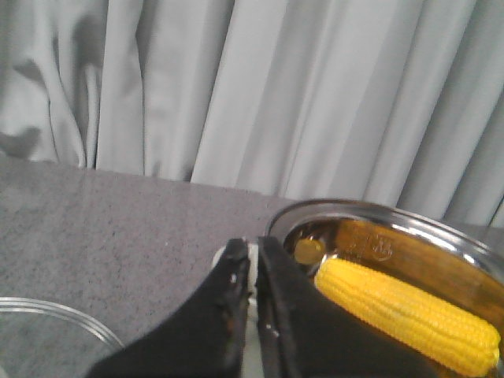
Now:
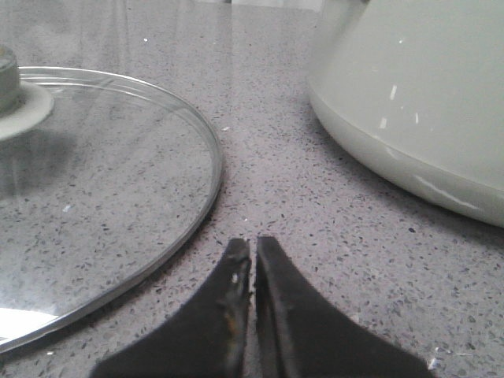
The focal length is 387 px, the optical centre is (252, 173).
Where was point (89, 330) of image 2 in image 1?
out of view
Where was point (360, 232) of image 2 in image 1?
out of view
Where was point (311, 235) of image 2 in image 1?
out of view
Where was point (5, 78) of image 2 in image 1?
out of view
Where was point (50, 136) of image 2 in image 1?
out of view
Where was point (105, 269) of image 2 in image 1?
out of view
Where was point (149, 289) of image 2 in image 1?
out of view
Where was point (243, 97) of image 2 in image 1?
hidden
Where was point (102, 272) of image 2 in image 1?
out of view
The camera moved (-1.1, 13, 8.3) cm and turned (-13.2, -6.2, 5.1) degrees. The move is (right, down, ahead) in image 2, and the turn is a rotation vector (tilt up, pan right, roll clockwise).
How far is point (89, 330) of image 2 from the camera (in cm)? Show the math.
In image 1: out of view, so can't triangulate
Estimated depth ≈ 14.4 cm
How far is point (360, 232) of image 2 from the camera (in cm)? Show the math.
In image 1: out of view, so can't triangulate
Estimated depth ≈ 19.9 cm
